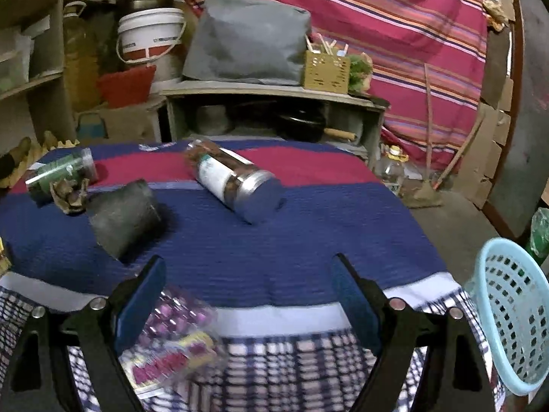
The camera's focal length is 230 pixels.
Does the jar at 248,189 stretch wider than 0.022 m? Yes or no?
Yes.
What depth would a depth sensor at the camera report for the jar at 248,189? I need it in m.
From the viewpoint of this photo, the jar at 248,189 is 0.231 m away.
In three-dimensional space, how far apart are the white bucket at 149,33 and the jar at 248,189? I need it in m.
The real-world distance between the white bucket at 149,33 and the jar at 248,189 is approximately 0.874 m.
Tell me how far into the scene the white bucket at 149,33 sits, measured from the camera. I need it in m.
The white bucket at 149,33 has a depth from the camera of 0.711 m.
